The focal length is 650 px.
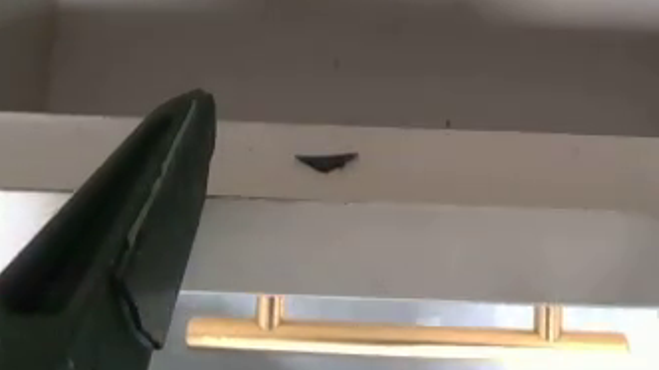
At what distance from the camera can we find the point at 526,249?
0.446 ft

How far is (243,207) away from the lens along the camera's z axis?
0.477 feet

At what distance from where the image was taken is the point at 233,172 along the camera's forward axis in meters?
0.15

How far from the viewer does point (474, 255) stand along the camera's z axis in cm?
13.8

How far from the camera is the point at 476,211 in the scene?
0.14 meters
